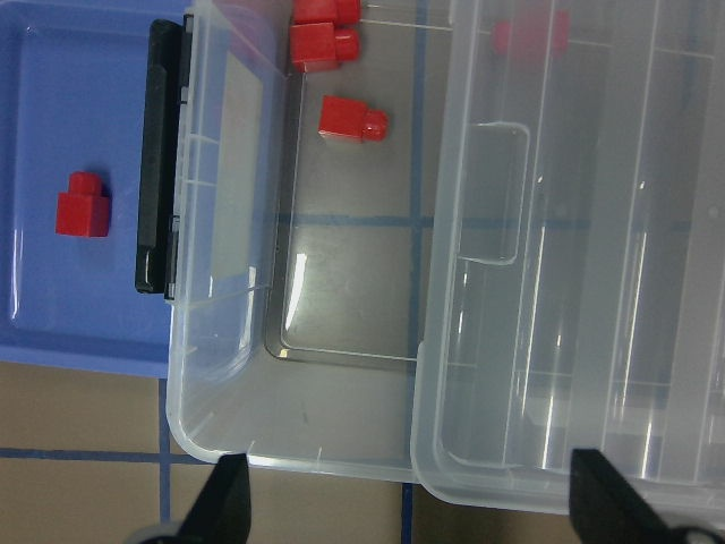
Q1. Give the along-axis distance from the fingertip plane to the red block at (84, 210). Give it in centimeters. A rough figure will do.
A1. 31 centimeters

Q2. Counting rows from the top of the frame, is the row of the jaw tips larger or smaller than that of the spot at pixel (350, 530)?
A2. smaller

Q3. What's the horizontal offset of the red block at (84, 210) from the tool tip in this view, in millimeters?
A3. left: 261 millimeters

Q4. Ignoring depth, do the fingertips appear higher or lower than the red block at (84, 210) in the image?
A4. lower

